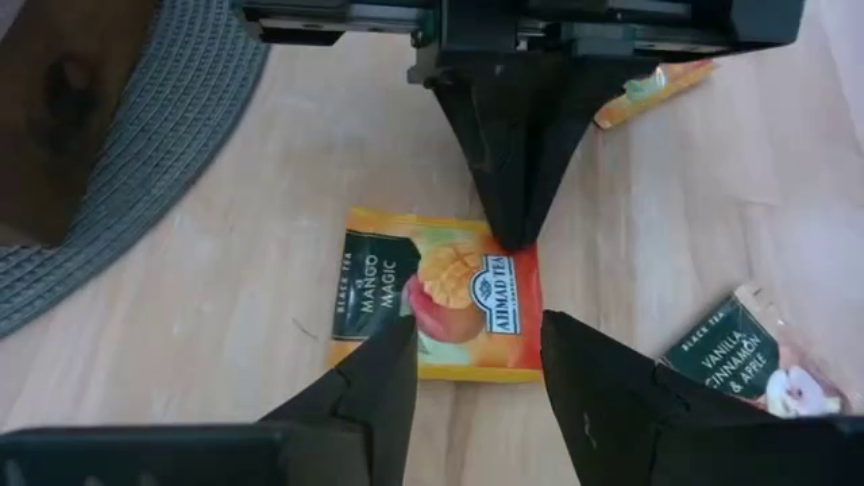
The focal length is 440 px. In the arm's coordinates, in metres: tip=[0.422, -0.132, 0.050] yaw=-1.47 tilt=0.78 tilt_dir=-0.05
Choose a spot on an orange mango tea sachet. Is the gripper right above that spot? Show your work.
Orange mango tea sachet: pixel (407, 304)
Going straight down, the gripper lands at: (447, 355)
Offset right in the picture ≈ -0.014 m
Offset up in the picture ≈ 0.018 m
Picture right, in the arm's axes = (cos(yaw), sin(yaw)) = (cos(-1.47), sin(-1.47)) = (0.101, -0.995)
Picture up, in the arm's axes = (-sin(yaw), cos(yaw)) = (0.995, 0.101)
Move = offset right × picture right + offset up × picture up = -0.014 × (0.101, -0.995) + 0.018 × (0.995, 0.101) = (0.016, 0.016) m
Target = tip + move = (0.422, -0.132) + (0.016, 0.016) = (0.438, -0.116) m
Distance to move = √(0.016² + 0.016²) = 0.023 m
Lined up (within 0.02 m)? 0.023 ≥ 0.02, so no
